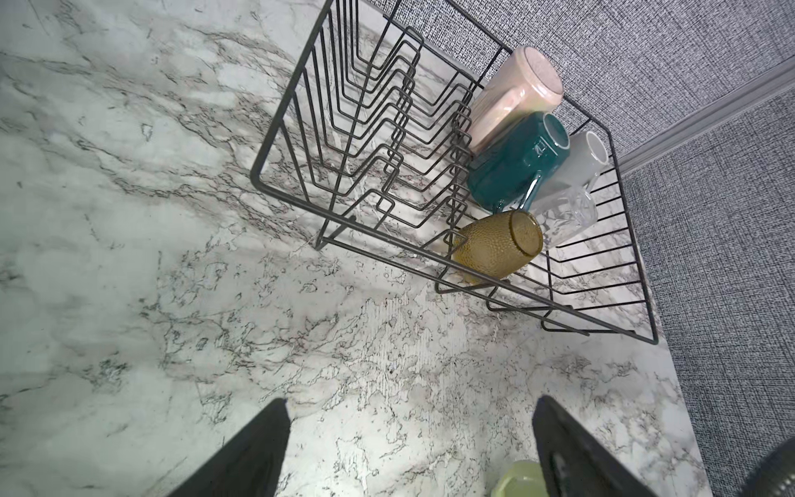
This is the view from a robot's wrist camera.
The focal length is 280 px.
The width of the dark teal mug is 8 centimetres.
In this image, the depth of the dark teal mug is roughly 34 centimetres.
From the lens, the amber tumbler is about 28 centimetres away.
